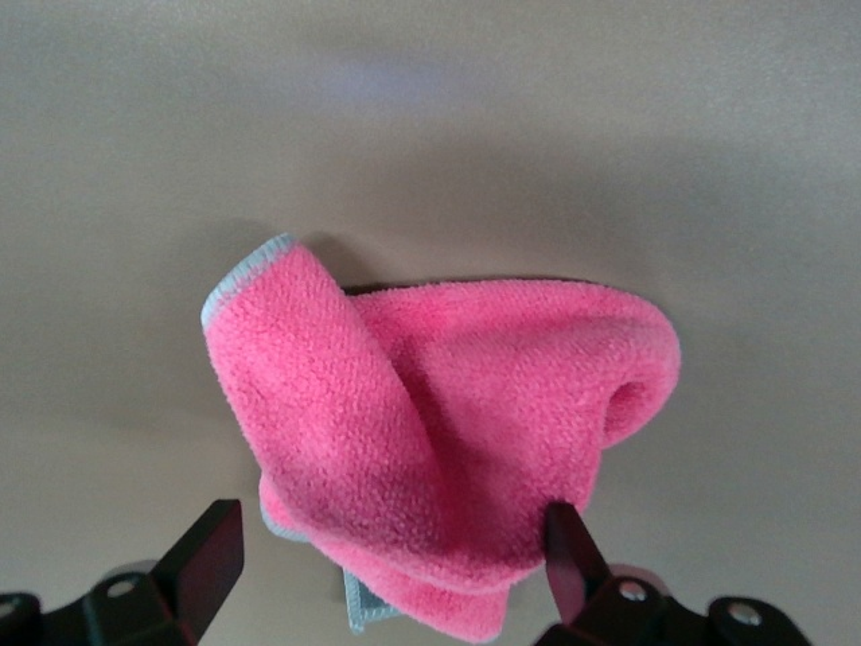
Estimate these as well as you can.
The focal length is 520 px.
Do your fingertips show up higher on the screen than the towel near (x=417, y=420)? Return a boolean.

False

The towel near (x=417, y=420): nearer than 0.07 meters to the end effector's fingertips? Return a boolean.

True

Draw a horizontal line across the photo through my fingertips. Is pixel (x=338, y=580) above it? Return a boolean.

False

